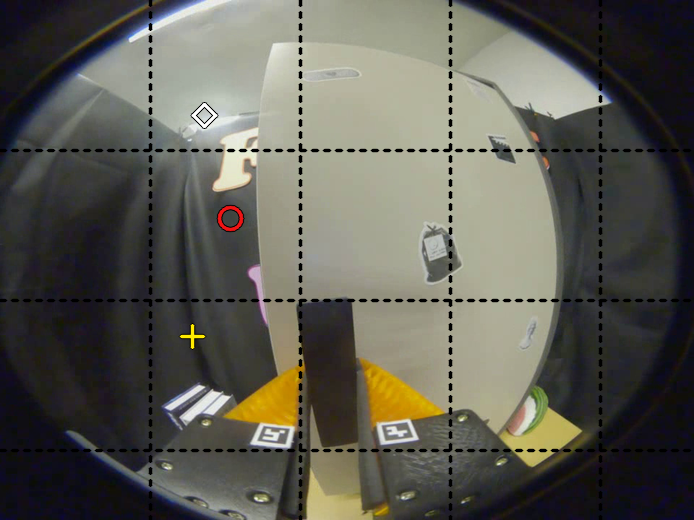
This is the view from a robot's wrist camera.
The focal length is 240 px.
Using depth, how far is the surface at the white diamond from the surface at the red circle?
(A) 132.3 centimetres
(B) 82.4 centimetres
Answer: B
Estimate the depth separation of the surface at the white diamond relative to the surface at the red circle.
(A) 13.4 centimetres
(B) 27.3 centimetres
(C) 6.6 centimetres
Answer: A
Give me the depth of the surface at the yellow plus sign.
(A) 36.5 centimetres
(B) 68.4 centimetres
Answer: B
